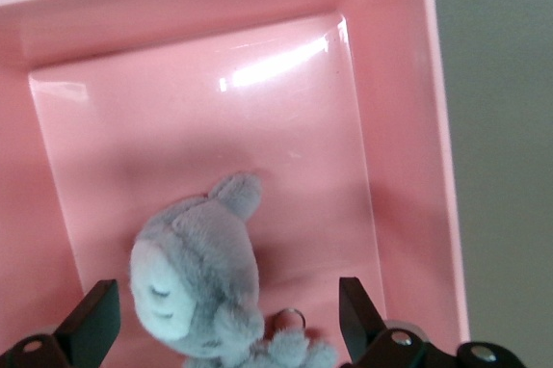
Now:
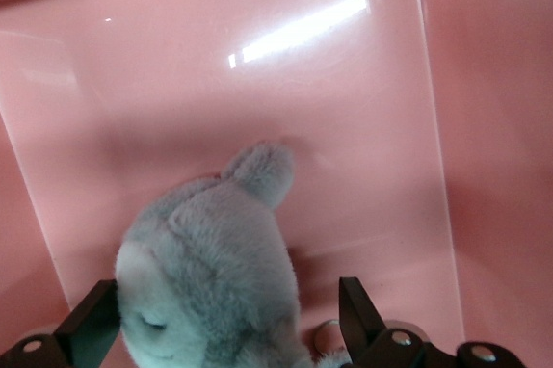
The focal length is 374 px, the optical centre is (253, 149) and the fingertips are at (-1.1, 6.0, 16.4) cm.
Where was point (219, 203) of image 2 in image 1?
[206, 214]
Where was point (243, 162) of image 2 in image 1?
[224, 186]
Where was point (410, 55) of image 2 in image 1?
[346, 111]
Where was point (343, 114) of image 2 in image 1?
[297, 152]
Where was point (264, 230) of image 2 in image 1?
[237, 234]
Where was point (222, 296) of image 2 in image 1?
[206, 273]
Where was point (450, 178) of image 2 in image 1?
[372, 190]
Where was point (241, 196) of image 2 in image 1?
[222, 210]
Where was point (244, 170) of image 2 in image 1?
[225, 192]
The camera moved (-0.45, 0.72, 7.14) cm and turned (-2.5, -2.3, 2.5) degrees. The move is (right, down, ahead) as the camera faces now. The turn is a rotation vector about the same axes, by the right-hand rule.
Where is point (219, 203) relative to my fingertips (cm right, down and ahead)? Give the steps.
In image 1: (206, 214)
Lens distortion: small
Corrected for the turn = (206, 214) rotated by (2.5, 2.3, -2.5) degrees = (224, 199)
Shift in x = 224 − 219 = 5 px, too small to triangulate
Estimated depth ≈ 14.6 cm
Right of the camera = (x − centre x) × depth / focal length = (219 − 253) × 14.6 / 374 = -1.3 cm
Down from the camera = (y − centre y) × depth / focal length = (203 − 149) × 14.6 / 374 = 2.1 cm
Offset = (right, down, depth) − fingertips = (-1.3, 2.1, 14.6) − (-1.1, 6.0, 16.4) = (-0.2, -3.9, -1.8) cm
Between the fingers? no
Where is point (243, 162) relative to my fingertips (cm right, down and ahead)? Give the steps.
In image 1: (224, 186)
Lens distortion: small
Corrected for the turn = (224, 186) rotated by (2.5, 2.3, -2.5) degrees = (240, 170)
Shift in y = 170 − 162 = 8 px, too small to triangulate
Estimated depth ≈ 18.0 cm
Right of the camera = (x − centre x) × depth / focal length = (243 − 253) × 18.0 / 374 = -0.5 cm
Down from the camera = (y − centre y) × depth / focal length = (162 − 149) × 18.0 / 374 = 0.6 cm
Offset = (right, down, depth) − fingertips = (-0.5, 0.6, 18.0) − (-1.1, 6.0, 16.4) = (0.6, -5.4, 1.6) cm
Between the fingers? no
